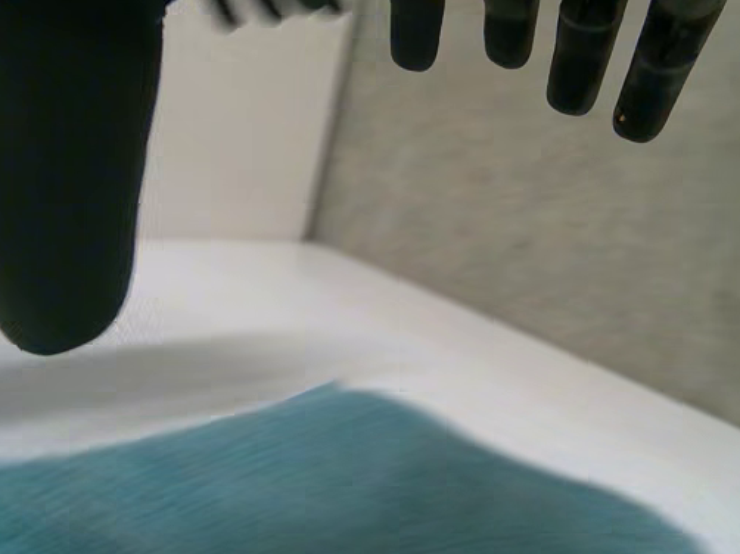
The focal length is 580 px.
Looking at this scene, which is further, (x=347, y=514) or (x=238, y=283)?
(x=238, y=283)

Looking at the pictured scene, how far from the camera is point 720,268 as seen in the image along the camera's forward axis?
55.3 centimetres

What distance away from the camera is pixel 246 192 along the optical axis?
819mm

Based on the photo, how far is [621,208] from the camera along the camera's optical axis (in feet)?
2.016

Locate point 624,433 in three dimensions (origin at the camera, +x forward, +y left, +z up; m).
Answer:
(0.460, -0.205, -0.127)

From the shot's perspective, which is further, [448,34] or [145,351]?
[448,34]

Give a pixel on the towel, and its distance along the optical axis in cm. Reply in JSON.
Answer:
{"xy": [325, 525], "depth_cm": 27.0}

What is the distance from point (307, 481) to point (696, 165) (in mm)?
495

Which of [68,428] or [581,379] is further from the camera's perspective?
[581,379]

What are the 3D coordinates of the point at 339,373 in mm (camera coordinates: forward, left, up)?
(451, 23, -74)

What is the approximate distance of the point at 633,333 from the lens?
61.0 cm

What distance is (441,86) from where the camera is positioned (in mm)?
767

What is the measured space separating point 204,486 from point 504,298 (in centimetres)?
50.5

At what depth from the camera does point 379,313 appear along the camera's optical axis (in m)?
0.634

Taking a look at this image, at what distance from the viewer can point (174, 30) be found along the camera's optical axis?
68.0cm

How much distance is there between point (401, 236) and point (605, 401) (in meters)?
0.380

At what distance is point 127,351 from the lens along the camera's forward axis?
15.98 inches

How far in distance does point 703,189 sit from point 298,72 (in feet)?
1.779
